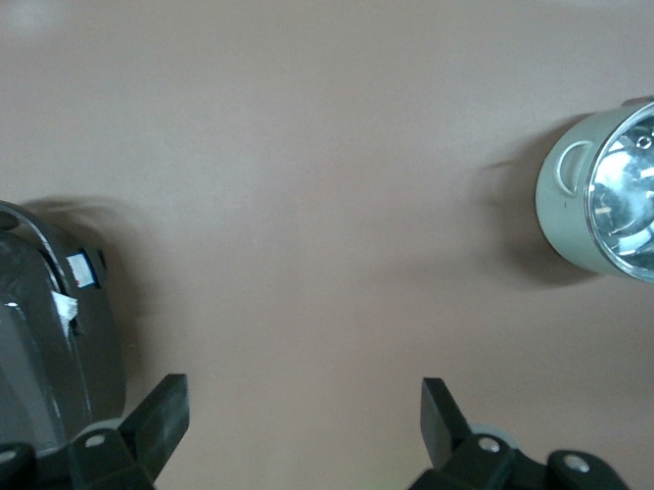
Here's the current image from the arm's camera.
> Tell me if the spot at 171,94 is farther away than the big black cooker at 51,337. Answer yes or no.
Yes
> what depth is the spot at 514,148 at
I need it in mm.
Approximately 625 mm
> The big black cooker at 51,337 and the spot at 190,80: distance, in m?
Approximately 0.40 m
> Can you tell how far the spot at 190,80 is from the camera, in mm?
Approximately 596 mm
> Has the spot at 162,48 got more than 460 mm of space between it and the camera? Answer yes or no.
Yes
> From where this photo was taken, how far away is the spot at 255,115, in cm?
Approximately 61 cm
